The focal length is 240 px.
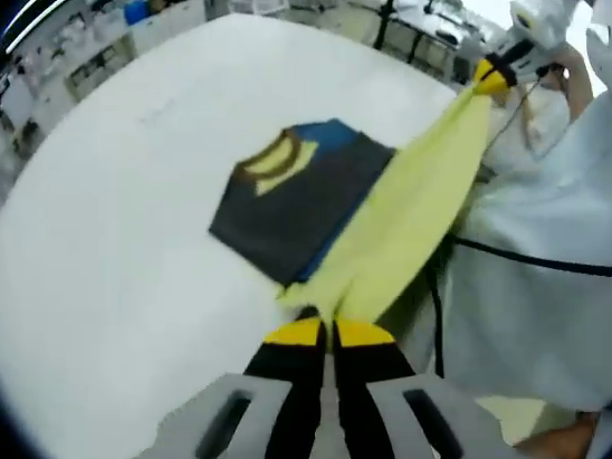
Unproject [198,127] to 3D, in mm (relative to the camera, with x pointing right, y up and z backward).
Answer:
(-239, 216, -445)

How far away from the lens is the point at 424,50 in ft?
6.920

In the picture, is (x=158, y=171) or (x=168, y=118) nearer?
(x=158, y=171)

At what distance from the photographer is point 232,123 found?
1.478ft

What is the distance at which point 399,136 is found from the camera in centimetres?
45.1

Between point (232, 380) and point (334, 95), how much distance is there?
580mm

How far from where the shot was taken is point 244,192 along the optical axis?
379 mm

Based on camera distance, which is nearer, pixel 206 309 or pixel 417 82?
pixel 206 309

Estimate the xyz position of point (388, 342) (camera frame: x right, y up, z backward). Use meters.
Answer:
(0.033, -0.048, -0.087)

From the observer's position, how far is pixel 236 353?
278 mm

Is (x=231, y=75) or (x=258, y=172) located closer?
(x=258, y=172)

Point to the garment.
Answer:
[407,220]

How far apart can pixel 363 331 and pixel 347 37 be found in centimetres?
326.8

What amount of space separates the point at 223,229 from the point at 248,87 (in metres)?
0.388

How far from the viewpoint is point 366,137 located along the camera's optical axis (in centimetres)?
43.3

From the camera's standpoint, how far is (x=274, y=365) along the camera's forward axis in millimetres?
77

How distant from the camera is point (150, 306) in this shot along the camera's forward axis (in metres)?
0.295

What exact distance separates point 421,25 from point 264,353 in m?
1.008

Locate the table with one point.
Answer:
[105,236]
